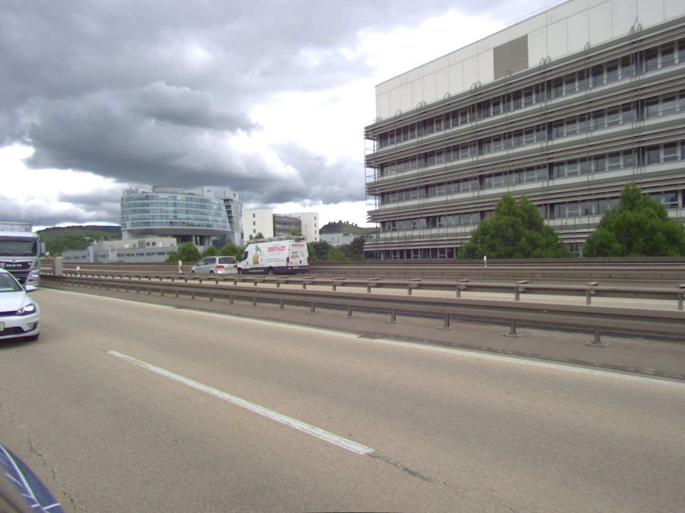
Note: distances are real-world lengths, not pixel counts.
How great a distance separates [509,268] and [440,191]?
121 feet

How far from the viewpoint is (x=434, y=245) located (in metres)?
55.9

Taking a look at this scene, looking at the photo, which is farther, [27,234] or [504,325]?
[27,234]

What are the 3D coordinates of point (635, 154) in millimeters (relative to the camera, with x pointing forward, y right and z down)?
(39720, 27879, -9414)

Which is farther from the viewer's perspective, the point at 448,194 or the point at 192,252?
the point at 192,252

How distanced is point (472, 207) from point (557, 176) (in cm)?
1017

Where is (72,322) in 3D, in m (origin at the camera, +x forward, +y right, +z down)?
(11.15, -6.89, 1.65)

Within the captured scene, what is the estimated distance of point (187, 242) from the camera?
2902 inches

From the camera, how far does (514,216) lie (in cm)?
2974

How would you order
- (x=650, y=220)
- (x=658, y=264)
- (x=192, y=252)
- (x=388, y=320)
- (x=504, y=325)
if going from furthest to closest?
(x=192, y=252) → (x=650, y=220) → (x=658, y=264) → (x=388, y=320) → (x=504, y=325)

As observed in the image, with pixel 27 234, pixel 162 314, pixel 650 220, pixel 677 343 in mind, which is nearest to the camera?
pixel 677 343

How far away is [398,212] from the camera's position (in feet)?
205

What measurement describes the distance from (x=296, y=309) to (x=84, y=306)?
8.69 meters

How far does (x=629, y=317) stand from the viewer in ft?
19.1

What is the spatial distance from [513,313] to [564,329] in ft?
3.66

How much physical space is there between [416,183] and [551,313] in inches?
2099

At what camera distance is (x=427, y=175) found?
58.4m

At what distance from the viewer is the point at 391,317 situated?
9.52 m

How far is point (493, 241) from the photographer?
97.3ft

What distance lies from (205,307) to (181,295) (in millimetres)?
4581

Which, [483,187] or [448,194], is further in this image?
[448,194]

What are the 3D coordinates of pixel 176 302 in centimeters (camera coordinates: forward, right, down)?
(1520, -582, 158)

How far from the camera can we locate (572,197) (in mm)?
42953
